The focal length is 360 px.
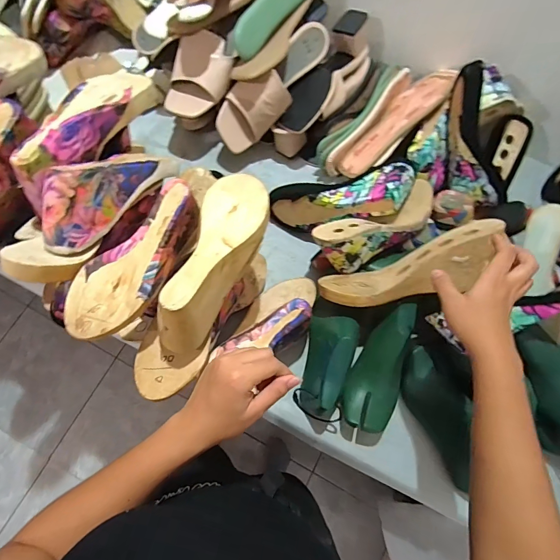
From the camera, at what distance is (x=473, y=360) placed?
390mm

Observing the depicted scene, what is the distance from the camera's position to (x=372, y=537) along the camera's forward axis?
1120 mm

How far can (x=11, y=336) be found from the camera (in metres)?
1.24

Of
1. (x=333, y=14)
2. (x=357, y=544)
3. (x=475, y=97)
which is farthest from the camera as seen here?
(x=357, y=544)

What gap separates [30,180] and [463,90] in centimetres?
61.8

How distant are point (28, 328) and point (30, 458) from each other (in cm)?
46.7

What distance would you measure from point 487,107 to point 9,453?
5.190 feet

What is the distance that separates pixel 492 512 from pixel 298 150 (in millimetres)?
631

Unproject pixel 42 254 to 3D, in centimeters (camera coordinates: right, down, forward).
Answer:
(-27.1, -2.6, 38.6)

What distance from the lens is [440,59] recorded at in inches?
32.06

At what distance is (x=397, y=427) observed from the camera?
571 millimetres

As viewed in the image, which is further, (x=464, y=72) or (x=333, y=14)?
(x=333, y=14)

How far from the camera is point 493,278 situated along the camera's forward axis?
41.5 cm

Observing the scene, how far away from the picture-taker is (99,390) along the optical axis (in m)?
1.19

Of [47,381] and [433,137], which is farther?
[47,381]

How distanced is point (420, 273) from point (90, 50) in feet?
2.67

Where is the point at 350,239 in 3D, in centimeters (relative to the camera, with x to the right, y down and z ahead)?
(9.5, -5.1, 54.6)

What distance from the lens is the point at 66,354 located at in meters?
1.18

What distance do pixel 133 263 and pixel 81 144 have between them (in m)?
0.18

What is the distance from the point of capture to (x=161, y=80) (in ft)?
2.52

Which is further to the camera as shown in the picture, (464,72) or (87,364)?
(87,364)

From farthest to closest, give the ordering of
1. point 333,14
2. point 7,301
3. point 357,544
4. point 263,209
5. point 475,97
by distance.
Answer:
point 7,301, point 357,544, point 333,14, point 475,97, point 263,209

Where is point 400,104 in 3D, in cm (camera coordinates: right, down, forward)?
(20.1, -29.8, 71.3)
